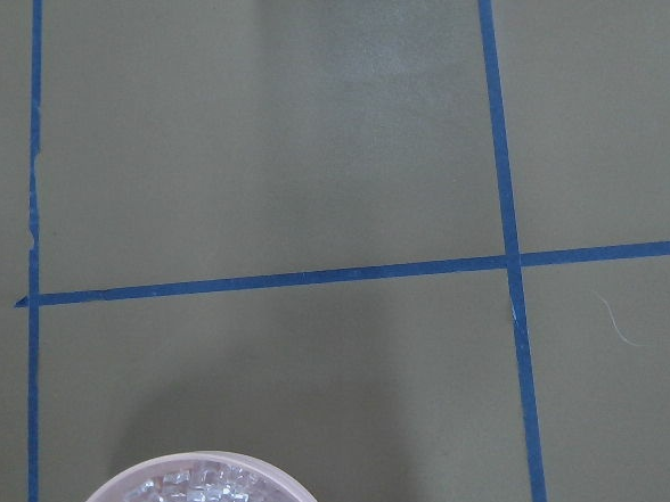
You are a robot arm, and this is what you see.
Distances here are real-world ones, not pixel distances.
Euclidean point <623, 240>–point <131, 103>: 42 centimetres
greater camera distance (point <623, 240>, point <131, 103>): point <131, 103>
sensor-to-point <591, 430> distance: 38 centimetres
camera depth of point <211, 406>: 42 centimetres
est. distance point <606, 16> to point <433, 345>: 29 centimetres
